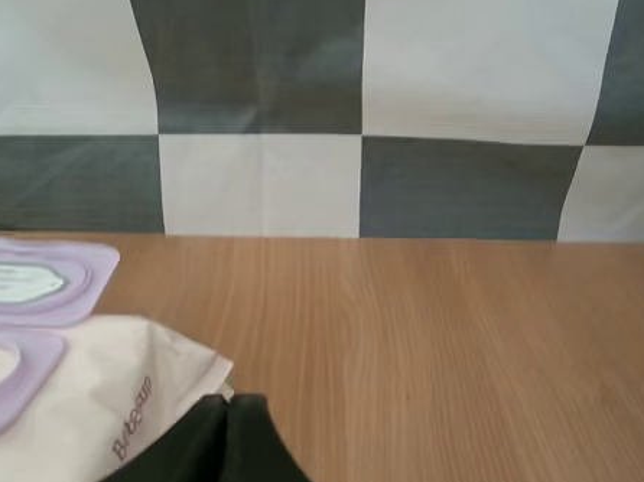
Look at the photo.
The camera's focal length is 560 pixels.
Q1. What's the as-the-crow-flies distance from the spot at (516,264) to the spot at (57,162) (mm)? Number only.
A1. 358

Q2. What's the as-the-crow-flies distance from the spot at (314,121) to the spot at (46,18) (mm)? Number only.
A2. 198

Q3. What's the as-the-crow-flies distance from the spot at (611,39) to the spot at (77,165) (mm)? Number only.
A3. 386

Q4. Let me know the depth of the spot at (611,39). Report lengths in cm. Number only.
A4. 37

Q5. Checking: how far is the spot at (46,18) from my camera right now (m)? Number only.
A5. 0.38

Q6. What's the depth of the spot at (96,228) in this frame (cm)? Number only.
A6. 44

